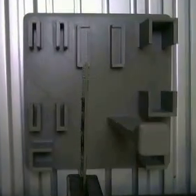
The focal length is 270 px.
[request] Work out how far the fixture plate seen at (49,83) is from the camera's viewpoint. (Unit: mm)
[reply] Around 370 mm
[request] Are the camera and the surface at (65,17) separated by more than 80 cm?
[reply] No
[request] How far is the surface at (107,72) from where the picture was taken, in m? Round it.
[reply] Around 0.38 m
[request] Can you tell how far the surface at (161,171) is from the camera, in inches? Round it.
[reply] Around 16 in
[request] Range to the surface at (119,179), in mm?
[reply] Around 402 mm
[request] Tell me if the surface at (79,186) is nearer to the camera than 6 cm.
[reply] No
